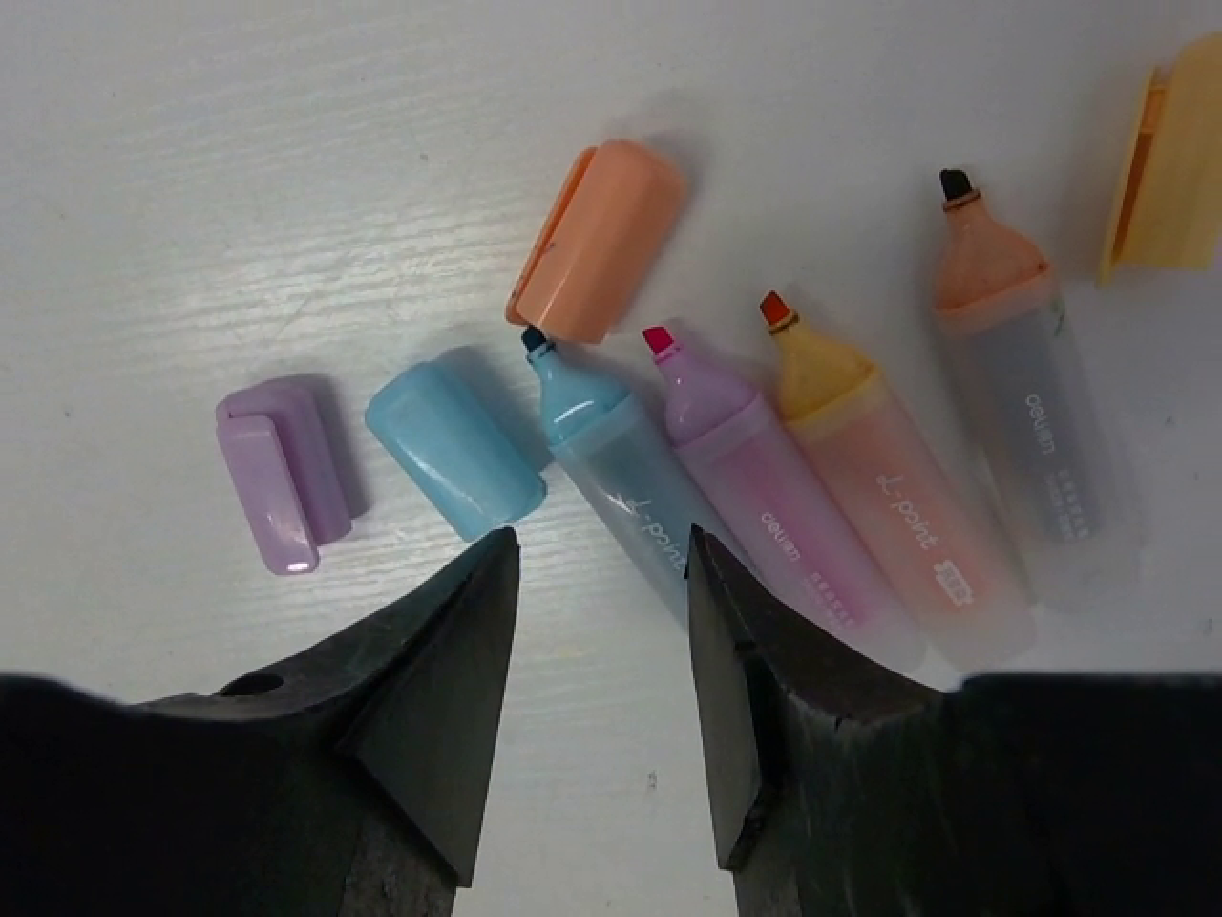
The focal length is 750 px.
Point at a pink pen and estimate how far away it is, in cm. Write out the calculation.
Location: (732, 444)
Opposite edges: (731, 529), (812, 475)
Apparent size = sqrt((812 - 731)^2 + (529 - 475)^2) = 97 px
Actual size: about 2.3 cm
Depth = focal length * actual size / apparent size = 750 * 2.3 / 97 = 17.8 cm
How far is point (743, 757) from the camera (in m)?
0.078
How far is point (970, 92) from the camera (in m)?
0.147
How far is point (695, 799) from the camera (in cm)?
21.5
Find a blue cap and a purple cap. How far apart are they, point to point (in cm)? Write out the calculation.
Blue cap: pixel (426, 415), depth: about 16.6 cm
Purple cap: pixel (270, 425), depth: about 17.1 cm
Offset in the image plane: about 3.7 cm
Depth offset = 17.1 - 16.6 = 0.5 cm
Straight-line distance = sqrt(offset in the image plane^2 + depth offset^2) = sqrt(3.7^2 + 0.5^2) = 3.7 cm
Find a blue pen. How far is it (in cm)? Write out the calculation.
Location: (604, 440)
Opposite edges: (583, 493), (660, 434)
Apparent size = sqrt((660 - 583)^2 + (493 - 434)^2) = 97 px
Actual size: about 2.3 cm
Depth = focal length * actual size / apparent size = 750 * 2.3 / 97 = 17.8 cm
